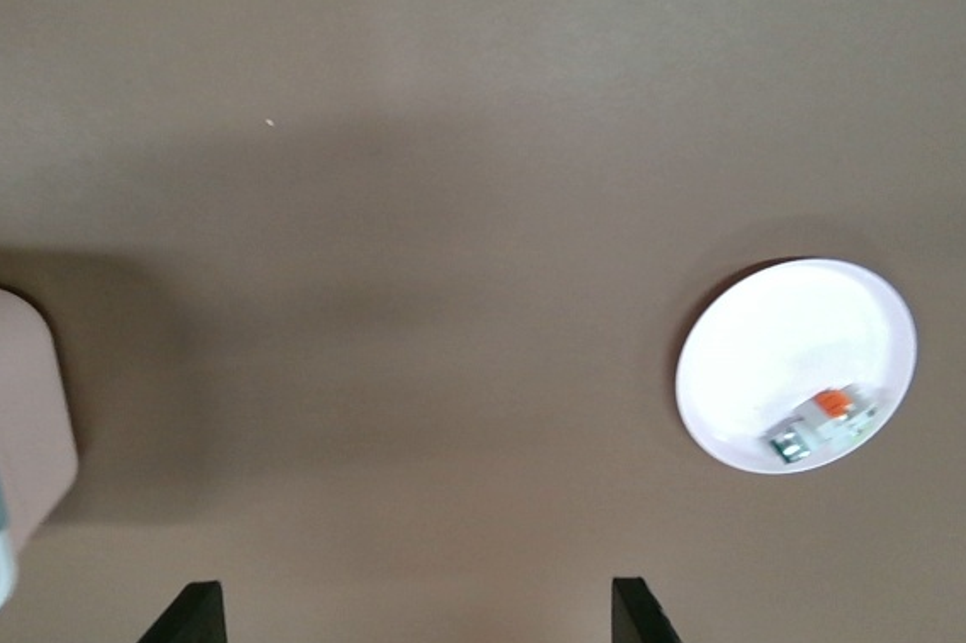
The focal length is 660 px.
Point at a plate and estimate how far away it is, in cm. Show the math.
Location: (803, 328)
Endpoints: (709, 452), (881, 281)
Apparent span = √((881 - 709)² + (452 - 281)²) = 243 px
Physical span ≈ 18.7 cm
Distance from the camera = focal length · physical span / apparent span = 660 · 18.7 / 243 = 50.8 cm
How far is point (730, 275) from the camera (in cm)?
51.0
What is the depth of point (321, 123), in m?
0.473
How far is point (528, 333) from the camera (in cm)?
53.0
